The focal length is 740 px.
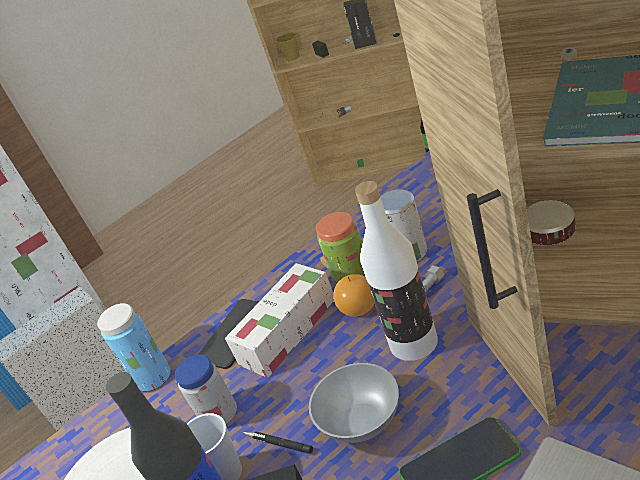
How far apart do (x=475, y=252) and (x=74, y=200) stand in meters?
2.848

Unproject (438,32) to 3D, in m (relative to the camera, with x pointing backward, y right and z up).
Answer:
(-0.744, 0.119, 0.209)

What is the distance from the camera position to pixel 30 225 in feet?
8.350

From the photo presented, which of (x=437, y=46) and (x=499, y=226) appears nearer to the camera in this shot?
(x=437, y=46)

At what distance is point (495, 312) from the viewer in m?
0.982

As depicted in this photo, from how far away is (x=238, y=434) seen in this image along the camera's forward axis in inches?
43.71

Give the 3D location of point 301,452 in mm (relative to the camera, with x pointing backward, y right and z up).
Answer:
(-1051, -26, -302)

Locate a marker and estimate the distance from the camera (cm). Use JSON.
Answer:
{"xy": [280, 441], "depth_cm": 106.3}

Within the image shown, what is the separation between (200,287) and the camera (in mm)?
3011

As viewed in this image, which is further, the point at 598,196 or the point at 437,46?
the point at 598,196

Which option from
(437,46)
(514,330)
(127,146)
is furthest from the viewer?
(127,146)

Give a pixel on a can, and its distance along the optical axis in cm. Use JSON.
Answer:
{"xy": [550, 222], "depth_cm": 120.4}

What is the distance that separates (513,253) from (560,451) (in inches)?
11.31

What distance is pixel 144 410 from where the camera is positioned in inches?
32.98

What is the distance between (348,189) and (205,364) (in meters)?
2.221

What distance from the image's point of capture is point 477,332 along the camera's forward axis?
3.706ft

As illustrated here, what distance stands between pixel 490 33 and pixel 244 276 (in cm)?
240.9

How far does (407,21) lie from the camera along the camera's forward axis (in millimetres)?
822

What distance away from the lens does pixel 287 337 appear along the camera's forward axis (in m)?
1.198
